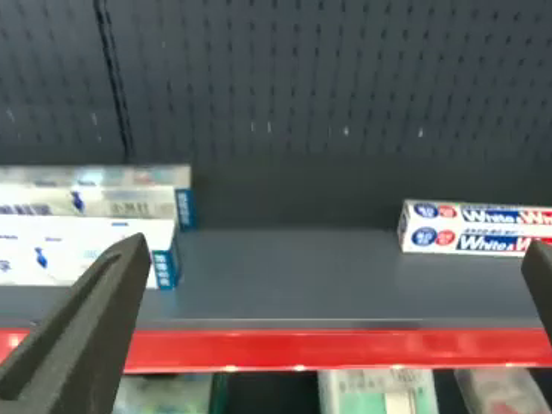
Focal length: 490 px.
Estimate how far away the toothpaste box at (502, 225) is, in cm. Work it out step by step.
True span ≈ 4.8 cm
Opposite edges: (501, 254), (504, 205)
Span in pixels = √((504 − 501)² + (254 − 205)²) = 49 px
Depth = focal length × true span / span in pixels = 490 × 4.8 / 49 = 48.0 cm
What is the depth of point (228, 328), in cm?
39.5
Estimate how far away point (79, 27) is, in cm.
51.9
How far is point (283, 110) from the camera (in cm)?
60.7
